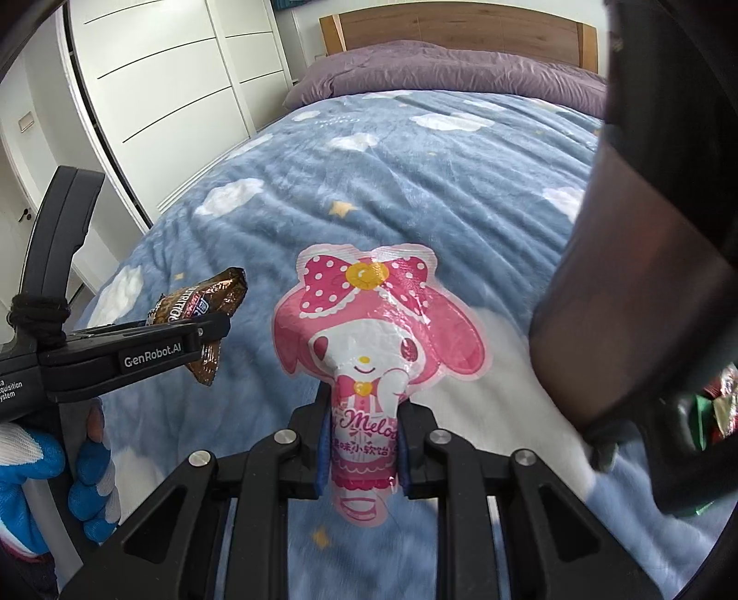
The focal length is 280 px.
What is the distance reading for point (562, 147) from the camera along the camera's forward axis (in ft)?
1.201

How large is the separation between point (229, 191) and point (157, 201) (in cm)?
64.1

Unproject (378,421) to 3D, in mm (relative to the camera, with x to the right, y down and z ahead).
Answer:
(6, 36, 87)

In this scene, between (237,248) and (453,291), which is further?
(237,248)

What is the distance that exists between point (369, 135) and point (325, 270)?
47.0 cm

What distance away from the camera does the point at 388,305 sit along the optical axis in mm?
109

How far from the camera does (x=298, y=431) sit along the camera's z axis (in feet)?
0.266

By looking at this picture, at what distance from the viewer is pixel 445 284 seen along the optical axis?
8.66 inches

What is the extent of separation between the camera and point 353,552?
121 mm

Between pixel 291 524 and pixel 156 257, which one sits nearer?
pixel 291 524

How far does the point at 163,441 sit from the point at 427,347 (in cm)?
24.0

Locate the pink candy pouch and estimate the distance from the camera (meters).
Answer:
[369, 351], 0.098 meters

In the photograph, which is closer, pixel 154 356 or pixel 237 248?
pixel 154 356

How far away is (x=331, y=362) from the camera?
9.8 centimetres

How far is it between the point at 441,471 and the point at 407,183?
13.03 inches

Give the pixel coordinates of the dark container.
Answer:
[646, 286]

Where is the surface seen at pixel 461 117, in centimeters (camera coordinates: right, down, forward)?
(22.5, -42.9, 50.0)

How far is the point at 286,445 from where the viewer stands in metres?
0.073

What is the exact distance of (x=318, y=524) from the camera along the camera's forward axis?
136 millimetres
